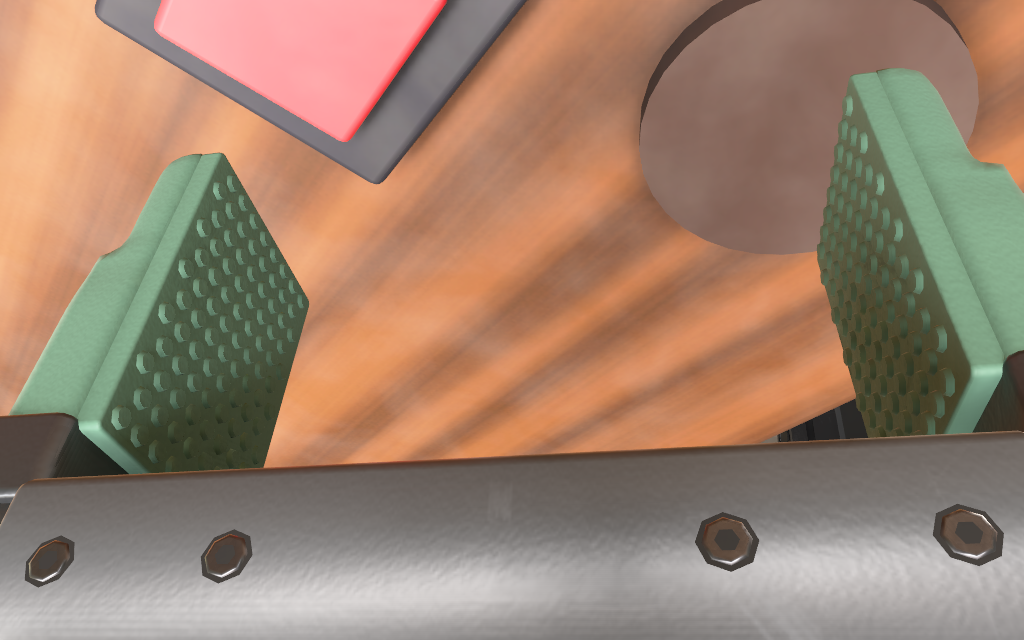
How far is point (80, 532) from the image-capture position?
0.073 meters

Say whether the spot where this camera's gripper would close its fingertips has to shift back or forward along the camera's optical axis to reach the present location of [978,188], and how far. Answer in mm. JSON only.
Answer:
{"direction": "back", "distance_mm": 41}

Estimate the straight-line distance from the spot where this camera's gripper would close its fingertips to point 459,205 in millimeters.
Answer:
156

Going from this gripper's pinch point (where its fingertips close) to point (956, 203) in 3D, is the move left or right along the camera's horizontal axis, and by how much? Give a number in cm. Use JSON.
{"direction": "right", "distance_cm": 4.7}

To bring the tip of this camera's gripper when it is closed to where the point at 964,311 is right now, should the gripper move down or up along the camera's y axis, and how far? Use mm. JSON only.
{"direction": "down", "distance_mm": 18}

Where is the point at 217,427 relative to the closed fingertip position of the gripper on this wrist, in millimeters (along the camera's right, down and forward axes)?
(-48, 35, -14)

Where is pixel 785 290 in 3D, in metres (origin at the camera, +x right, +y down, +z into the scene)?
(0.105, -0.011, 0.295)

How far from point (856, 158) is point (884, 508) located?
61 mm

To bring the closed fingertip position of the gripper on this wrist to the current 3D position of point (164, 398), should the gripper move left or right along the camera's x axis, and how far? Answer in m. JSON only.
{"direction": "left", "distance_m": 0.051}

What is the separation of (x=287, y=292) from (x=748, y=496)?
0.100m

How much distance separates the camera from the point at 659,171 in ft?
0.814

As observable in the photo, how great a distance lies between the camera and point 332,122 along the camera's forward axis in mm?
224

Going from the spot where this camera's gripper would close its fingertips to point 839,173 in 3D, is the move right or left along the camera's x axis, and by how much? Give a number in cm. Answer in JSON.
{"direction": "right", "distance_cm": 4.6}

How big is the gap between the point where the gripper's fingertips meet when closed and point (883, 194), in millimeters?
54

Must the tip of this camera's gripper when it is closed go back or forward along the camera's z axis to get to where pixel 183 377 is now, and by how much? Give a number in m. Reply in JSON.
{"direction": "back", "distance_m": 0.022}

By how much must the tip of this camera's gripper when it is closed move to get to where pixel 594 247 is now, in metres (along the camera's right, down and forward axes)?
(0.027, -0.008, 0.161)

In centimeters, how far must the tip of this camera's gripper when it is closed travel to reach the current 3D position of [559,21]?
11.7

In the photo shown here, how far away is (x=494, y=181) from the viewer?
0.893 ft

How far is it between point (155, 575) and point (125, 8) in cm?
20.0

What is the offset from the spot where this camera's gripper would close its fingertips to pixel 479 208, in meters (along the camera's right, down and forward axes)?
(-0.016, -0.022, 0.153)
